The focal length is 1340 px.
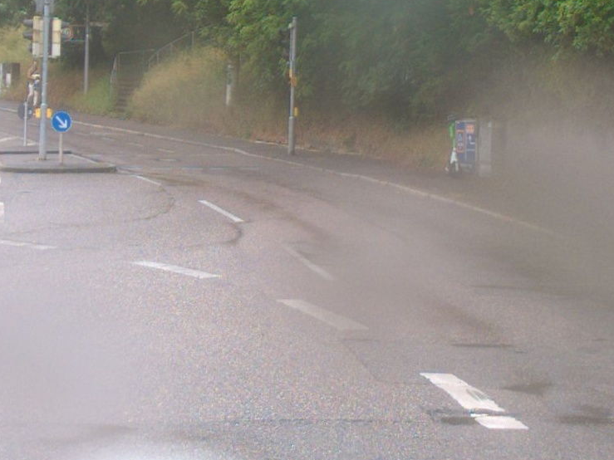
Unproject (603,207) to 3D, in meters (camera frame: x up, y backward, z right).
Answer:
(0.33, -20.25, 4.45)

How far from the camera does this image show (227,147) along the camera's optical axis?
3591cm

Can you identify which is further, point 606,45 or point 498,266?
point 606,45

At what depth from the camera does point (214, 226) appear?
1786 centimetres

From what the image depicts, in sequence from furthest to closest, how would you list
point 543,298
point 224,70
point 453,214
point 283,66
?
point 224,70, point 283,66, point 453,214, point 543,298

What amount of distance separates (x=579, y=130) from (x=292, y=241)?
8.65 metres

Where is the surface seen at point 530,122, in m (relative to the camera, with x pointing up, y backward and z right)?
(1.94, -25.47, 4.24)

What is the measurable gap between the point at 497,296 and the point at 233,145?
2476 centimetres

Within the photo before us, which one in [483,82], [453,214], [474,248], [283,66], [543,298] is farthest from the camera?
[283,66]

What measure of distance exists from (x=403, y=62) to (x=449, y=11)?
5326 mm

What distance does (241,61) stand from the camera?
41858mm

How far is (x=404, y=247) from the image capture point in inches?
625

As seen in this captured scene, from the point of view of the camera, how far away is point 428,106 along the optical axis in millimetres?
31545

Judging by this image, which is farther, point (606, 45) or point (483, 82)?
point (483, 82)

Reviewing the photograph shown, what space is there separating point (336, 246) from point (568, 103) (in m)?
9.10

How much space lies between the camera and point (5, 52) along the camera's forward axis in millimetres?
62172

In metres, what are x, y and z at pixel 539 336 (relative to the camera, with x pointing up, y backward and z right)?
(-0.75, -10.00, 1.71)

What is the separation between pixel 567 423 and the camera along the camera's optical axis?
7.33 metres

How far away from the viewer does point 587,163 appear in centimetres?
2315

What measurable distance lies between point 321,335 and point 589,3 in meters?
10.7

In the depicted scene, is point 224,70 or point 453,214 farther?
point 224,70

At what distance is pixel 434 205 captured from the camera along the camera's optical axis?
2160 cm

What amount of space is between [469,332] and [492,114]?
17.5m
